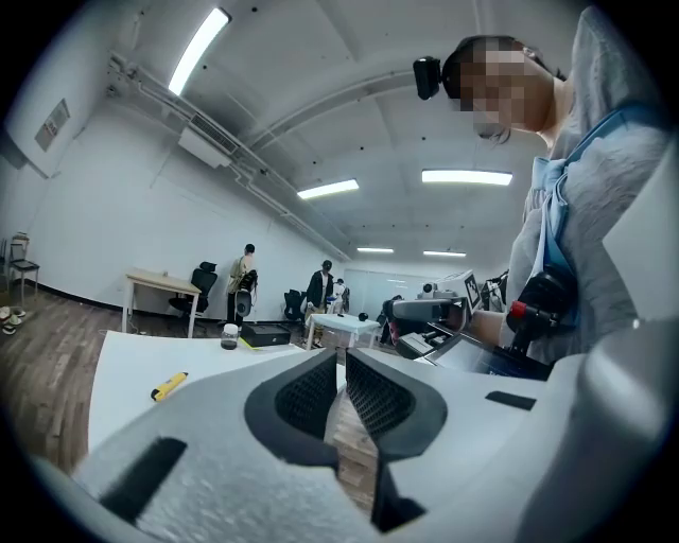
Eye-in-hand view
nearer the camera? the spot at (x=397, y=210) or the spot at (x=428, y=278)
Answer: spot at (x=397, y=210)
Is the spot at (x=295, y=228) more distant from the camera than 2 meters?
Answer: Yes.
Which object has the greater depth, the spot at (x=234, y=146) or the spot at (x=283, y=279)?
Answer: spot at (x=283, y=279)
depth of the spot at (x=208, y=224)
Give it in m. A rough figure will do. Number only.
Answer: 2.4
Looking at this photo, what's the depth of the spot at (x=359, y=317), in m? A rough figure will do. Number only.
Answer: 2.9
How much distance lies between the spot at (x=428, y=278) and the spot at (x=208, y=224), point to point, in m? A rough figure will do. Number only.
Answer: 6.3
